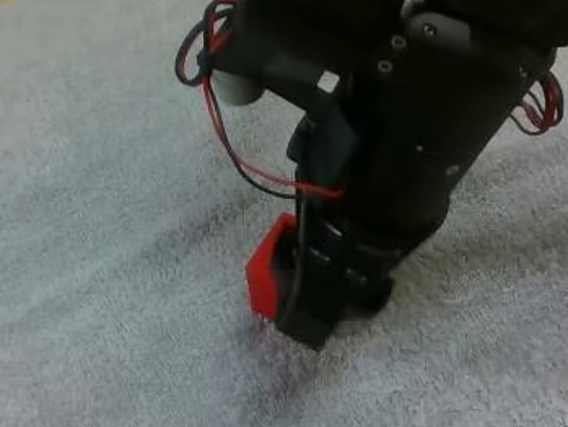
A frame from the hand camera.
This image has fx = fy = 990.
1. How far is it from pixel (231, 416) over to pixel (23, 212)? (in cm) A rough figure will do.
Straight line: 18 cm.
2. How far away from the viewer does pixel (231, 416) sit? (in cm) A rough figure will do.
It's roughly 47 cm from the lens.
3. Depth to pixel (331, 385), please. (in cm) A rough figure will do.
47 cm or so.
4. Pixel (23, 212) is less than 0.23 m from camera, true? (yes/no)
no
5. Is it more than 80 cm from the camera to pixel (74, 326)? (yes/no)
no
